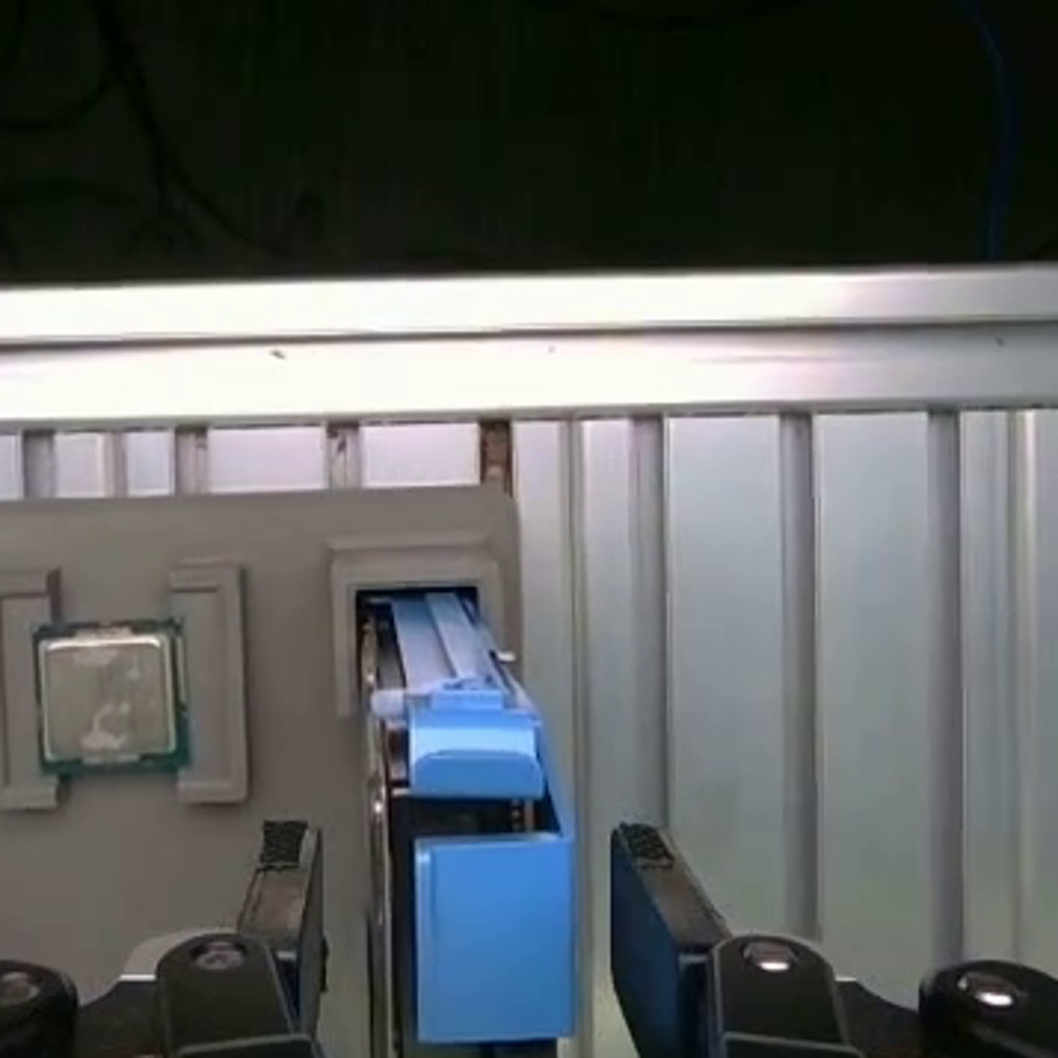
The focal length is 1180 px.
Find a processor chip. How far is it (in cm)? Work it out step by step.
Position in the image: (105, 671)
Opposite edges: (106, 625), (113, 767)
Apparent span = sqrt((113 - 106)^2 + (767 - 625)^2) = 142 px
Actual span: about 3.6 cm
Distance from the camera = focal length * actual span / apparent span = 1180 * 3.6 / 142 = 29.9 cm
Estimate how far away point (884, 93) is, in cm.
115.8
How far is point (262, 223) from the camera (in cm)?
114.4
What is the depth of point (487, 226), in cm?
115.0
